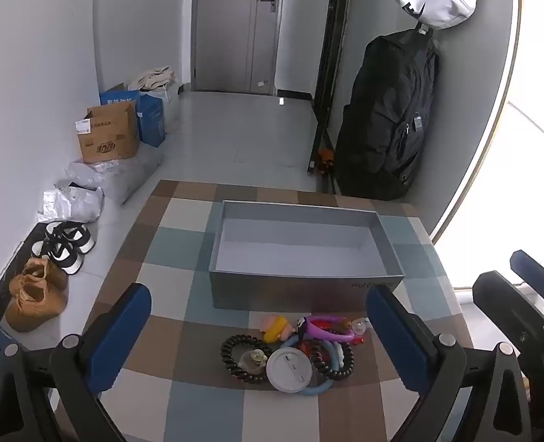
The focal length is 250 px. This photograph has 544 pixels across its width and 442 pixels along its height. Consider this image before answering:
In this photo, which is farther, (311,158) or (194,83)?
(194,83)

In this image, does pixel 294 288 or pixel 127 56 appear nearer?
pixel 294 288

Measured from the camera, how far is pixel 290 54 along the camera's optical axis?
2.00 m

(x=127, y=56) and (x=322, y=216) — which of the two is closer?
(x=322, y=216)

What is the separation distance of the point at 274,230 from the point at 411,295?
0.19m

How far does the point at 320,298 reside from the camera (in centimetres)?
22.5

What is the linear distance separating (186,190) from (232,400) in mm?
298

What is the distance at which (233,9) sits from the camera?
1.68 meters

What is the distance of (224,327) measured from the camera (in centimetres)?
22.1

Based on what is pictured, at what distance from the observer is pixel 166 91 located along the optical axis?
121.6 centimetres

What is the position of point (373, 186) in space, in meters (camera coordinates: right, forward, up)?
(0.242, 0.561, 0.080)

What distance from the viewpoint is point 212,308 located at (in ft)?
0.77

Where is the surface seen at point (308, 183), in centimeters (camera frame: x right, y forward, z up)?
(17.6, 118.4, 17.9)

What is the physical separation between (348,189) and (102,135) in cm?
97.5

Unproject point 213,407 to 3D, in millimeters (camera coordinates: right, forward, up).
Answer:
(-46, 161, -154)

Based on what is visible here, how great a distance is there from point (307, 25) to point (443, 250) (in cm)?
225.1

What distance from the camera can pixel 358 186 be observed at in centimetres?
59.7

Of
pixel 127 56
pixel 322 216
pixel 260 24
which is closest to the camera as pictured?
pixel 322 216

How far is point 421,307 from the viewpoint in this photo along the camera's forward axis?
254mm

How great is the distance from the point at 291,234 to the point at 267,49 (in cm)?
232.2

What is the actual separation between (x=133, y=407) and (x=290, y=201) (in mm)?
333

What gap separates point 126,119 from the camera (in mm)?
852

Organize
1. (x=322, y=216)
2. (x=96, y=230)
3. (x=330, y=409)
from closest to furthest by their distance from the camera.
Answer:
(x=330, y=409) → (x=322, y=216) → (x=96, y=230)
